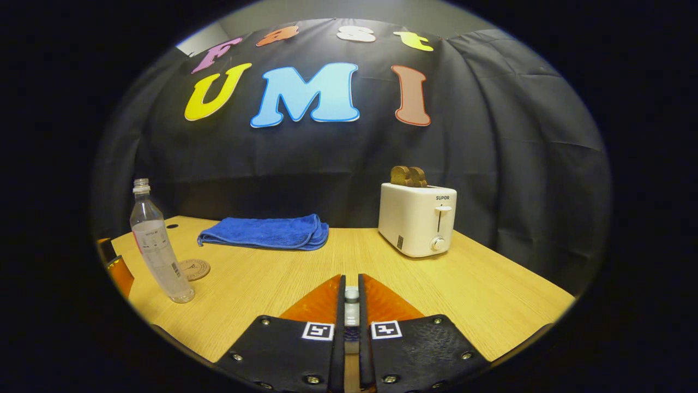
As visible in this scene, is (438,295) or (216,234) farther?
(216,234)

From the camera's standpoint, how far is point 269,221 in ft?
1.60

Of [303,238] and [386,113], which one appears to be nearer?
[303,238]

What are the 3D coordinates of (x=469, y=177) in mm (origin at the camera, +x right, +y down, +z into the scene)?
(429, -97, 511)

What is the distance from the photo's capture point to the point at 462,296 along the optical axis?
18.0cm

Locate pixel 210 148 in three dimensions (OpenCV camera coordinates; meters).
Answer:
(-0.488, -0.211, 0.440)

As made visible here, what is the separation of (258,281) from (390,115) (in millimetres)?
615

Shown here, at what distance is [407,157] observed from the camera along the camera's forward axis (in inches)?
20.73

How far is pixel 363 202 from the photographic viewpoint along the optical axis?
0.53 meters

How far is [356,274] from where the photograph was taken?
0.917ft

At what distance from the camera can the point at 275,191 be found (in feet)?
1.64

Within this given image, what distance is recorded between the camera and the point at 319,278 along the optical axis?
0.26 metres

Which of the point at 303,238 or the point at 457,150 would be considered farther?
the point at 457,150

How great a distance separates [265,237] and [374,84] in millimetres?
641

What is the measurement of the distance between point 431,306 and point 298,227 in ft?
1.23

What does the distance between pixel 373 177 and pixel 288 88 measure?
451 millimetres

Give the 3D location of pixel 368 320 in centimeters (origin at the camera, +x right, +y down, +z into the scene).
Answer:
(1.1, 7.5, 7.4)

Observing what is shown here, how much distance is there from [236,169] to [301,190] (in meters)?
0.24

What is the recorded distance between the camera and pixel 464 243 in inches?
14.97

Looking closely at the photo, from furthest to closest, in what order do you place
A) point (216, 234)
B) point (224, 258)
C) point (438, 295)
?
point (216, 234) → point (224, 258) → point (438, 295)

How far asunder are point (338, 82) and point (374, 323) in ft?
2.17

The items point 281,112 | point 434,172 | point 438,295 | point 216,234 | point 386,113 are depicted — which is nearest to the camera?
point 438,295

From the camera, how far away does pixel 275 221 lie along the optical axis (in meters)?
0.49
